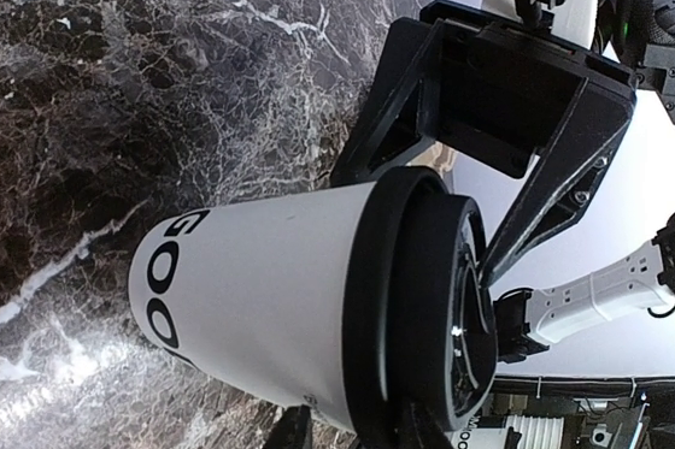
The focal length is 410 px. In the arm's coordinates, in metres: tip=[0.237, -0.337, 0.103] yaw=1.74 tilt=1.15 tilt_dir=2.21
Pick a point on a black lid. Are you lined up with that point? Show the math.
Black lid: at (418, 320)
Spot straight below the gripper: (355, 421)
Gap right in the picture: about 0.002 m
Gap up in the picture: about 0.028 m
Picture right, in the arm's axes = (cos(yaw), sin(yaw)) = (cos(1.74), sin(1.74)) = (-0.168, 0.986)
Picture up, in the arm's axes = (-sin(yaw), cos(yaw)) = (-0.986, -0.168)
Move = gap right * picture right + gap up * picture up = 0.002 * (-0.168, 0.986) + 0.028 * (-0.986, -0.168) = (-0.028, -0.003) m
Goal = tip + move = (0.237, -0.337) + (-0.028, -0.003) = (0.209, -0.340) m
Distance to move = sqrt((-0.028)^2 + (-0.003)^2) = 0.028 m
Lined up (within 0.02 m)? 0.028 >= 0.02, so no
